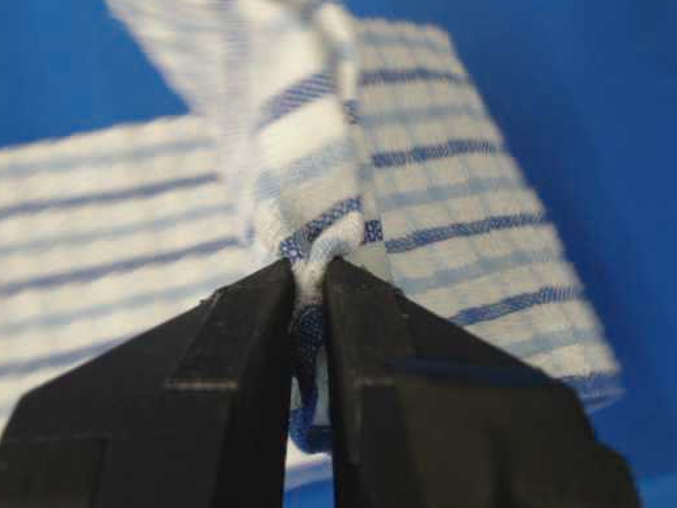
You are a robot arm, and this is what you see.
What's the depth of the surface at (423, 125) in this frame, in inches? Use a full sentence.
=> The surface at (423, 125) has a depth from the camera of 12.3 inches.
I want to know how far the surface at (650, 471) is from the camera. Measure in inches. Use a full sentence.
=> The range from the camera to the surface at (650, 471) is 10.2 inches.
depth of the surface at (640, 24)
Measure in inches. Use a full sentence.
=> In this image, the depth of the surface at (640, 24) is roughly 13.0 inches.
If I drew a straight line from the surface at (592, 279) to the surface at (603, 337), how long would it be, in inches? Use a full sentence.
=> A straight line from the surface at (592, 279) to the surface at (603, 337) would be 0.8 inches long.
